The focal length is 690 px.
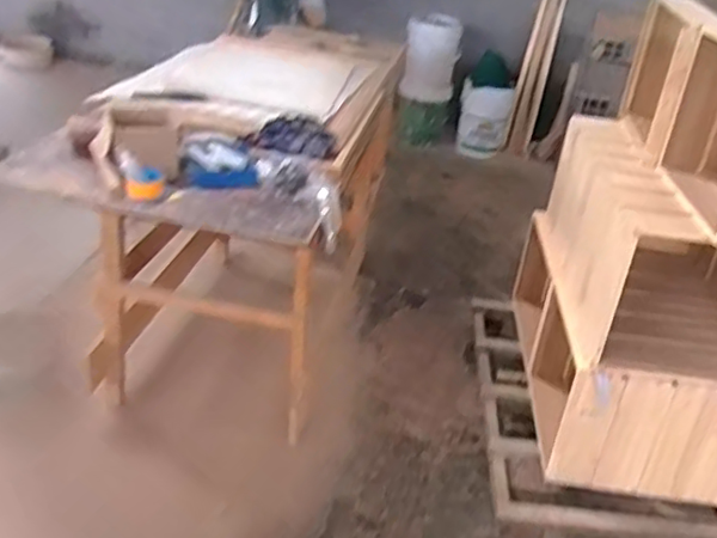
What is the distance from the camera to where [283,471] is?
6.072 feet

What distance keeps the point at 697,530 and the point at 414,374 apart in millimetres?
931

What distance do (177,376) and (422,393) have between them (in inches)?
29.62

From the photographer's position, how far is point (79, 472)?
165.6 centimetres

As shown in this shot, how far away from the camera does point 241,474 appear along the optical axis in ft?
6.192

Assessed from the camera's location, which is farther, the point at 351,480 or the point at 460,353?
the point at 460,353

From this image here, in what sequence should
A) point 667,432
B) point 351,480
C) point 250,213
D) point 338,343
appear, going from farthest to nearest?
point 338,343 → point 351,480 → point 667,432 → point 250,213

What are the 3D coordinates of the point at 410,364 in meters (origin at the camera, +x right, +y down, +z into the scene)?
(0.174, 0.316, 2.301)

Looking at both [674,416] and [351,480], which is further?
[351,480]

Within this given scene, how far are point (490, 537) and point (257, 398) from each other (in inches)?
29.70

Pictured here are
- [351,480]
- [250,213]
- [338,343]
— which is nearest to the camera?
[250,213]

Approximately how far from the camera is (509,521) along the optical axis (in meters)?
1.612

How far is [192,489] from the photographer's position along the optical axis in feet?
5.629

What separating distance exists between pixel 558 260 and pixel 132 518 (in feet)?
4.213

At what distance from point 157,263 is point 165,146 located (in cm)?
62.9

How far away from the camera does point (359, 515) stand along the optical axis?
5.735 ft

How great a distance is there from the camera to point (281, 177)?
148.0cm

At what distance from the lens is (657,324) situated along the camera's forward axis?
5.661 ft

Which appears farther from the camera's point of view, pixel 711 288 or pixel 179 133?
pixel 711 288

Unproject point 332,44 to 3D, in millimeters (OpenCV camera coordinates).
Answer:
(-102, -902, 2802)

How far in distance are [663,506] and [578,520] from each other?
8.94 inches

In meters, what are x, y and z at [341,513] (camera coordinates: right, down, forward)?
(-0.043, 0.614, 1.748)

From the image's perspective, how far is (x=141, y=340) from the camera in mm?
2110
